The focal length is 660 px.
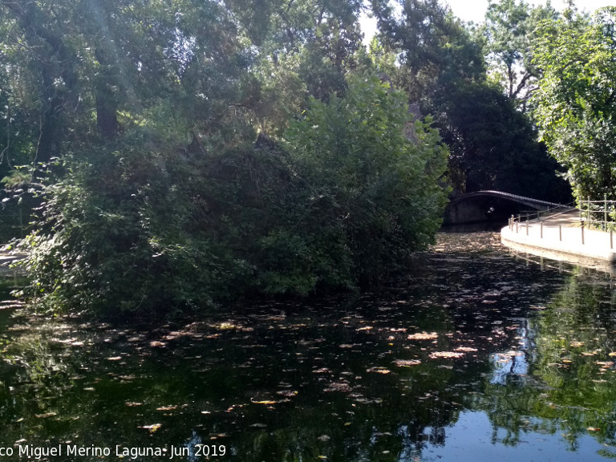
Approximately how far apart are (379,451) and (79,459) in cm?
253

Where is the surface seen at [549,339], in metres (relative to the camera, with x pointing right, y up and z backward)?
(3.52, -1.59, -9.46)

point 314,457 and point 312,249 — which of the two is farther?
point 312,249

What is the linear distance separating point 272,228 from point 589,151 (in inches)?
875

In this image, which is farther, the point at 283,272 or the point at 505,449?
the point at 283,272

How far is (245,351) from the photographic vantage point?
30.8 ft

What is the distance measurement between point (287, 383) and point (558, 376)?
315 cm

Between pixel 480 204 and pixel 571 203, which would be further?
pixel 480 204

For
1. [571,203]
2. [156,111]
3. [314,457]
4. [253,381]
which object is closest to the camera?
[314,457]

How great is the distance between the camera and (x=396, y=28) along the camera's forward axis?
5487 cm

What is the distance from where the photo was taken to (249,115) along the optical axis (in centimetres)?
2918

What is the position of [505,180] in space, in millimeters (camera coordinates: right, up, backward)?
(15882, 4094, -52192)

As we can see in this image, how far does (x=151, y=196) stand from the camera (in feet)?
43.8

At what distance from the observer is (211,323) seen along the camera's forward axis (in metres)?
11.6

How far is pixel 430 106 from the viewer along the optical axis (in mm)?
53521

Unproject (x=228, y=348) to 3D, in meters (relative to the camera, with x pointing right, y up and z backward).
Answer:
(-1.14, -1.70, -9.63)

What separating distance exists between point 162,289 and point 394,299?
15.5ft

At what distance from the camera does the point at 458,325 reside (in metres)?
10.8

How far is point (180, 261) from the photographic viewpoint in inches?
486

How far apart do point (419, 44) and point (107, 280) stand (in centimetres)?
4847

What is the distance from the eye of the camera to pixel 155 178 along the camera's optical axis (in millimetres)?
13660

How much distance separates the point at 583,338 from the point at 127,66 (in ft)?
36.1

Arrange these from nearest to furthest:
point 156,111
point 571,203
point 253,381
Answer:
point 253,381 < point 156,111 < point 571,203
